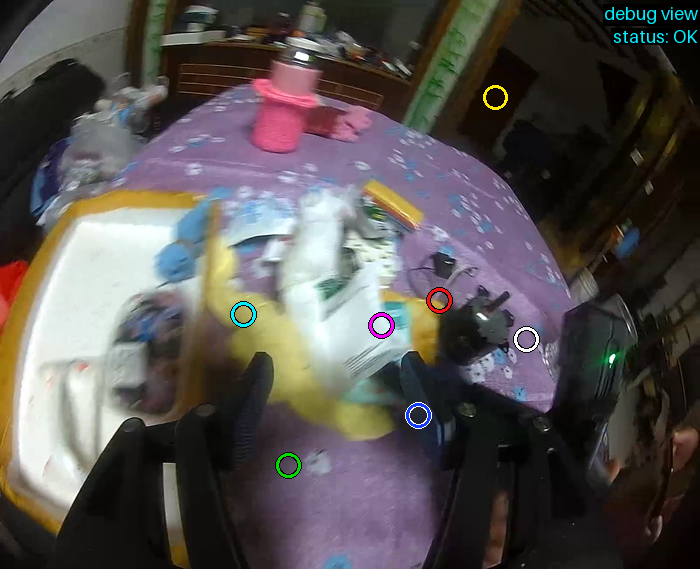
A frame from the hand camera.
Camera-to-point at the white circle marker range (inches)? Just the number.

12.5

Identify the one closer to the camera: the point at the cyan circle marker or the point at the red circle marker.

point at the cyan circle marker

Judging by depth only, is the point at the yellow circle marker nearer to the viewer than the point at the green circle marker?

no

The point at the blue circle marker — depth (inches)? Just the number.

3.4

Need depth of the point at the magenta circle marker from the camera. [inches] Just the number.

7.1

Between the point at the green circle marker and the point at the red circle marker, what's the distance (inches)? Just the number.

9.2

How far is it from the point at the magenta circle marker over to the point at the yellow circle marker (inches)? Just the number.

139.1

